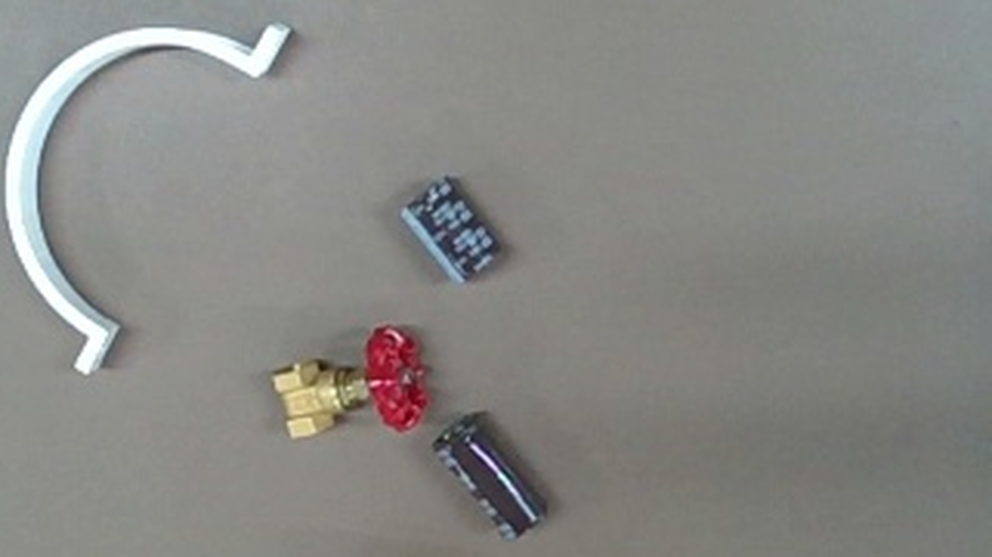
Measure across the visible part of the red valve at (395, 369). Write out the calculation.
Real span ≈ 5.1 cm
Endpoints: (390, 325), (402, 430)
Apparent span = sqrt((402 - 390)^2 + (430 - 325)^2) = 106 px
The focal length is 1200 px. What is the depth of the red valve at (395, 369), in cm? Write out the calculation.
Distance = focal length * real span / apparent span = 1200 * 5.1 / 106 = 57.7 cm
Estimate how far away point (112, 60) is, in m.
0.605
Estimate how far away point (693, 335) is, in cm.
61.2
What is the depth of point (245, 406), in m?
0.629
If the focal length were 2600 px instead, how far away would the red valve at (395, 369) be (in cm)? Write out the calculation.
Distance = focal length * real span / apparent span = 2600 * 5.1 / 106 = 125.1 cm
